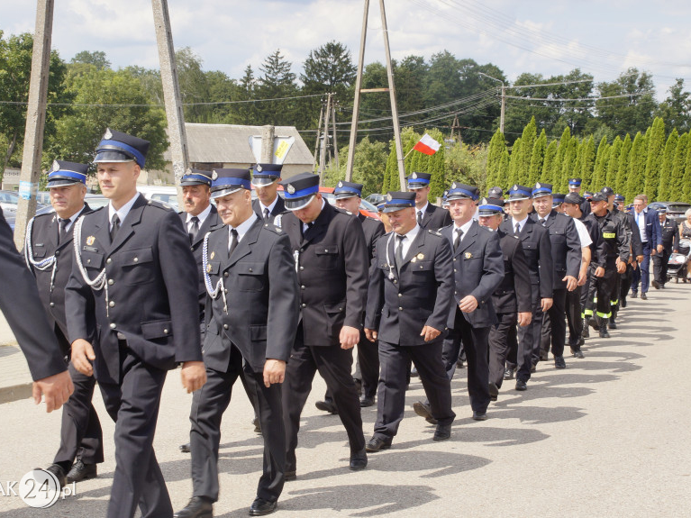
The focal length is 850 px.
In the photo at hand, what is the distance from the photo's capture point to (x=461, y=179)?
185 ft

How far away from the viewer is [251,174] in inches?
244

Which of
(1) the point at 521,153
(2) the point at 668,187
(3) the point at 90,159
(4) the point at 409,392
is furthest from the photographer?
(3) the point at 90,159

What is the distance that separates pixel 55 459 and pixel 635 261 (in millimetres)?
14425

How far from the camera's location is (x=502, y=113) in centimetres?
6117

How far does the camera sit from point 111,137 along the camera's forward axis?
15.1 ft

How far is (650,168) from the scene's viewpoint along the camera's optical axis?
47.5 meters

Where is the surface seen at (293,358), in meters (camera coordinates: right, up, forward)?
(-0.38, -0.72, 6.17)

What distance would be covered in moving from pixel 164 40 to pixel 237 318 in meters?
8.84

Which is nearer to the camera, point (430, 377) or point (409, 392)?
point (430, 377)

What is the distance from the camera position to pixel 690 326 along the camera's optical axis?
14.6 metres

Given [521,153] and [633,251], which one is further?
[521,153]

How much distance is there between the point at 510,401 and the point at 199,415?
4712mm

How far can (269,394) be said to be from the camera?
514cm

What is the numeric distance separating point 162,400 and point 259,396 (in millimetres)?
3853

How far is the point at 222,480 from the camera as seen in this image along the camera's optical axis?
19.7 feet

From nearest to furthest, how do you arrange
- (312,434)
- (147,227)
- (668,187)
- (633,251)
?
(147,227), (312,434), (633,251), (668,187)

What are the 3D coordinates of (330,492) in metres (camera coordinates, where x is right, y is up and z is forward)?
(-0.10, -1.56, 5.65)

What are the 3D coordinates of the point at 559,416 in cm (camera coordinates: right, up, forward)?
(205, -152, 804)

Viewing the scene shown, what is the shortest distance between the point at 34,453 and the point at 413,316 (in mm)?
3109

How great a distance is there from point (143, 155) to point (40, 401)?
1.70 meters

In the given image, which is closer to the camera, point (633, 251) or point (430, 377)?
point (430, 377)

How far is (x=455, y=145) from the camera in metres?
67.7
